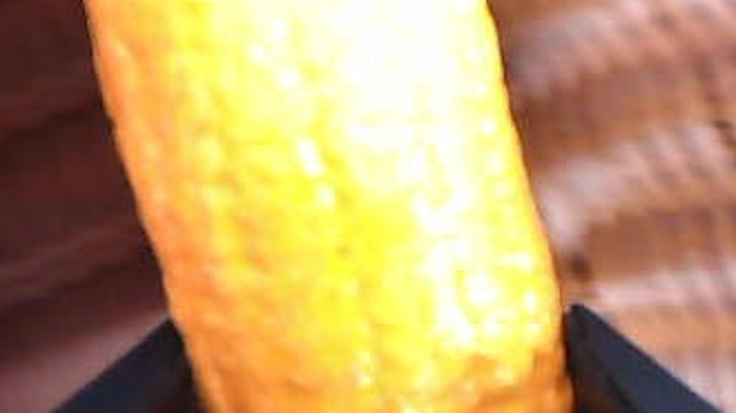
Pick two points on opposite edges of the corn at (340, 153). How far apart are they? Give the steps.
True size ≈ 3.9 cm
Endpoints: (137, 198), (510, 116)
Size in pixels = √((510 - 137)² + (198 - 116)²) = 382 px
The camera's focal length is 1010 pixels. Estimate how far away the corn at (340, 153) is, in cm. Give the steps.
Distance = focal length × true size / size in pixels = 1010 × 3.9 / 382 = 10.3 cm
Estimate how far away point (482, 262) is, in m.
0.099
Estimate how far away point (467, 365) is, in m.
0.098
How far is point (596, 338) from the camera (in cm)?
11.0
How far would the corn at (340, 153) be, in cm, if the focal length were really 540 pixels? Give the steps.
Distance = focal length × true size / size in pixels = 540 × 3.9 / 382 = 5.5 cm
